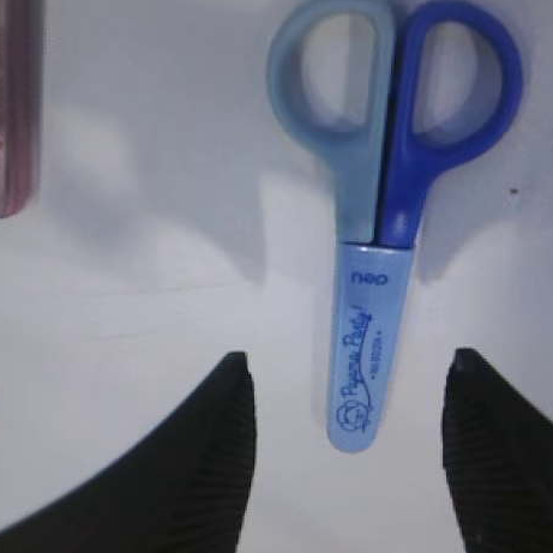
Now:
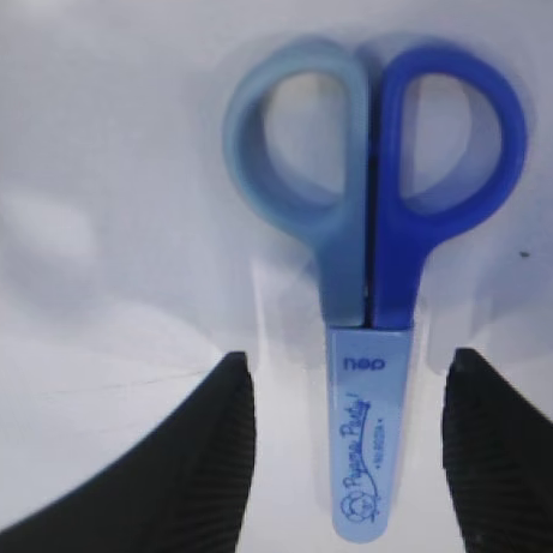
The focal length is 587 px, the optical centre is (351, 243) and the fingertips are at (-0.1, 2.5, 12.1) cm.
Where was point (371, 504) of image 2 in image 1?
[364, 414]
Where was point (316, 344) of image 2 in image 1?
[328, 258]
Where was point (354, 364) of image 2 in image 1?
[361, 278]
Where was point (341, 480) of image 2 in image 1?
[339, 389]
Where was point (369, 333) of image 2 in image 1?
[376, 251]
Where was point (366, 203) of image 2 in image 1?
[384, 133]
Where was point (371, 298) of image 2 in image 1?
[380, 218]
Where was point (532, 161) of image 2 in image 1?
[526, 105]
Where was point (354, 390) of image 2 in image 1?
[358, 302]
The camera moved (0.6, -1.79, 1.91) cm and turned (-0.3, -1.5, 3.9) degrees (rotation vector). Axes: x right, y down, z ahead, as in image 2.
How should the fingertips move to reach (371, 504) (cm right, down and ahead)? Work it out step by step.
Same point in image 1: (364, 414)
Lens distortion: small
With the camera's turn undone = (364, 414) rotated by (0.3, 1.5, -3.9) degrees = (391, 409)
Parallax in y = 409 - 504 = -95 px
Pixels from centre = 409 - 243 = 166 px
Depth = (focal length * move down - pixels from centre * move ahead) / parallax = (587 * (-1.79) - 166 * 1.91) / (-95) = (-1050.73 - 317.06) / (-95) = -1367.79 / (-95) = 14.4 cm
Right of the camera = (x - centre x) * depth / focal length = (371 - 351) * 14.4 / 587 = 0.5 cm
Down from the camera = (y - centre y) * depth / focal length = (504 - 243) * 14.4 / 587 = 6.4 cm
Offset = (right, down, depth) - fingertips = (0.5, 6.4, 14.4) - (-0.1, 2.5, 12.1) = (0.6, 3.9, 2.3) cm
If I closed now, would that point be between the fingertips? no
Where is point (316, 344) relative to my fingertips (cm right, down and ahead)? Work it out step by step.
Same point in image 1: (328, 258)
Lens distortion: small
With the camera's turn undone = (328, 258) rotated by (0.3, 1.5, -3.9) degrees = (344, 256)
Parallax in y = 256 - 344 = -88 px
Pixels from centre = 256 - 243 = 13 px
Depth = (focal length * move down - pixels from centre * move ahead) / parallax = (587 * (-1.79) - 13 * 1.91) / (-88) = (-1050.73 - 24.83) / (-88) = -1075.56 / (-88) = 12.2 cm
Right of the camera = (x - centre x) * depth / focal length = (316 - 351) * 12.2 / 587 = -0.7 cm
Down from the camera = (y - centre y) * depth / focal length = (344 - 243) * 12.2 / 587 = 2.1 cm
Offset = (right, down, depth) - fingertips = (-0.7, 2.1, 12.2) - (-0.1, 2.5, 12.1) = (-0.6, -0.4, 0.1) cm
If I closed now, would that point be between the fingertips? yes
